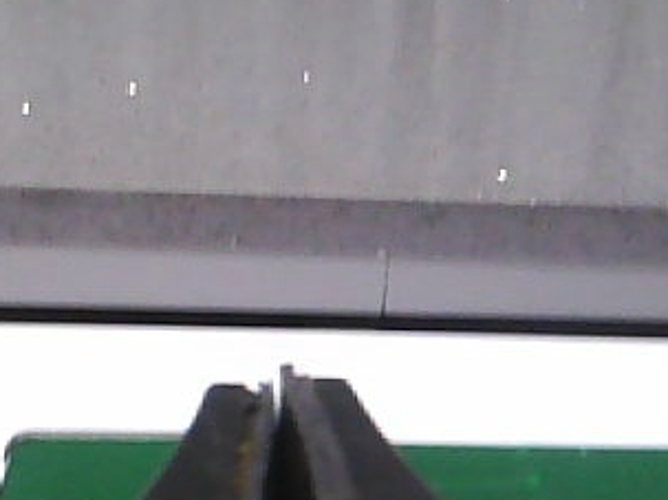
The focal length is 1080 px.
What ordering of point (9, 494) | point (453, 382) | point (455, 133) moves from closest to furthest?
point (9, 494)
point (453, 382)
point (455, 133)

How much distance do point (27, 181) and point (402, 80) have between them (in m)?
0.286

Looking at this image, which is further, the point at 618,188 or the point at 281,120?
the point at 281,120

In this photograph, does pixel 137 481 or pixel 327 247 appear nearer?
pixel 137 481

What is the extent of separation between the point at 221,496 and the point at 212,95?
0.629m

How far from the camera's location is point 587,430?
57.8 centimetres

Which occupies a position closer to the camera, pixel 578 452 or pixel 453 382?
pixel 578 452

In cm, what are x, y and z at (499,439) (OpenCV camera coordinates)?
(8.5, 9.7, 56.9)

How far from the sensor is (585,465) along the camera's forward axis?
1.488 ft

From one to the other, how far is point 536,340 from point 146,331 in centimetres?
22.9

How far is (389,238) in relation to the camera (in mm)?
608

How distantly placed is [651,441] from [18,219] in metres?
0.358

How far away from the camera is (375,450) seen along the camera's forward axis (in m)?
0.105

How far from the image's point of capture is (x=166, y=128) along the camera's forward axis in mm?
656

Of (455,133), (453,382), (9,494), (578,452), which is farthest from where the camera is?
(455,133)

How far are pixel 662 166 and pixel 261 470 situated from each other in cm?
58.6

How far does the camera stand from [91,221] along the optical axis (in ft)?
1.951

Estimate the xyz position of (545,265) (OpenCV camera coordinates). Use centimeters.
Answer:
(12.1, 0.9, 63.0)

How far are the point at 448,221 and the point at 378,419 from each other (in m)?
0.116

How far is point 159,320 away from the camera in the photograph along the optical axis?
64.0cm

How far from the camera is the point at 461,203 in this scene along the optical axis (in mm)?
595

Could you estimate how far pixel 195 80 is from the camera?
730 millimetres

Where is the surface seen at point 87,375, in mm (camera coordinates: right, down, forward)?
(-135, 69, 589)
